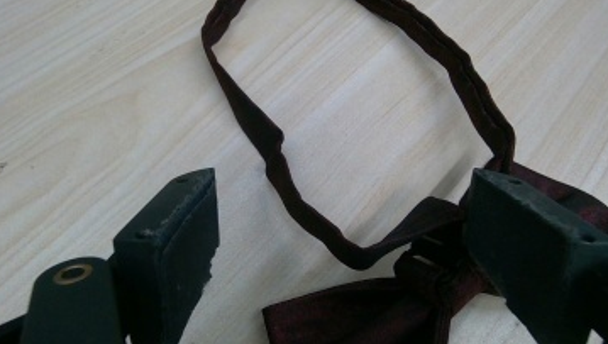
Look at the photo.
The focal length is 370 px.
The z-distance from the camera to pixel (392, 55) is 6.8 inches.
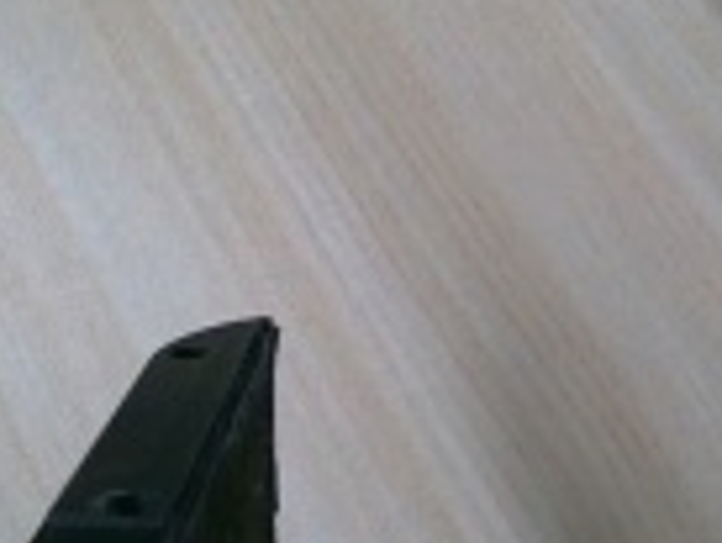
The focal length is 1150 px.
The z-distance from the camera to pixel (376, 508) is 6.4 inches.
